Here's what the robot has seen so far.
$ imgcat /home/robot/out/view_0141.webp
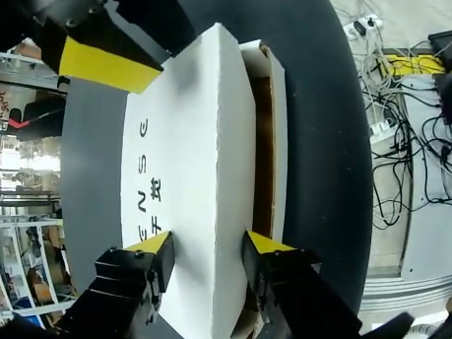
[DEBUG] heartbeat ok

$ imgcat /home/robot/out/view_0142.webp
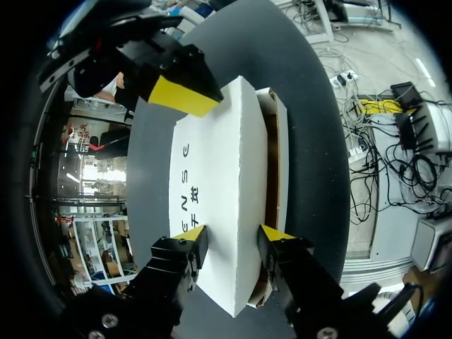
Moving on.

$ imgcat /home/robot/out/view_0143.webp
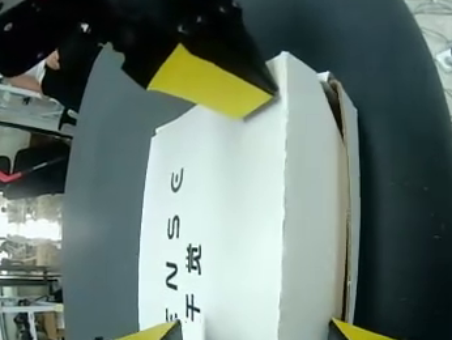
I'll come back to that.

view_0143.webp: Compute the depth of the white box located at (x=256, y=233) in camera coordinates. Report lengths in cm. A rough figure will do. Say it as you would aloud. Ten centimetres
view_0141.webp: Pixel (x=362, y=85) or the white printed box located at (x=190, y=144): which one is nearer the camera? The white printed box located at (x=190, y=144)
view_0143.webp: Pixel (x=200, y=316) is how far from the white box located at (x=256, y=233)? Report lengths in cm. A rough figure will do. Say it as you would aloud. Five centimetres
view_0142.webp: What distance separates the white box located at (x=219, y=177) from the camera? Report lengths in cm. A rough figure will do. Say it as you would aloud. Eleven centimetres
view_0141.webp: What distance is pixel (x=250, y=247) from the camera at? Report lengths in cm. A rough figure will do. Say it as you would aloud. Ten centimetres
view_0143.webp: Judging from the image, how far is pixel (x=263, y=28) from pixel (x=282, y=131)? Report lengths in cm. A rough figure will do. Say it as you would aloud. Seventeen centimetres
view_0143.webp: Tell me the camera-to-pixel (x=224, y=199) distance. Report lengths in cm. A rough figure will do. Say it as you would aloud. Twelve centimetres
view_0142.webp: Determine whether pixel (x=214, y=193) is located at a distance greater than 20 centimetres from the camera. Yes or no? No
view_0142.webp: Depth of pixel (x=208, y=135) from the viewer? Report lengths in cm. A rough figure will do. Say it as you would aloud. Thirteen centimetres
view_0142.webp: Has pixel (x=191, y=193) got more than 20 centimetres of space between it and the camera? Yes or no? No
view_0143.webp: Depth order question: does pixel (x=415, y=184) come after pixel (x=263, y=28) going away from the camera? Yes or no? No
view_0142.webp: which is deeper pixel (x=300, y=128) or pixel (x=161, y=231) Pixel (x=161, y=231)
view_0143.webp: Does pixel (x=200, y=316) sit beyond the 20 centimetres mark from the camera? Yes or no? No
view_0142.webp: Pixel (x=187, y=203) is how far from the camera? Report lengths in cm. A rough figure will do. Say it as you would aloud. Fifteen centimetres
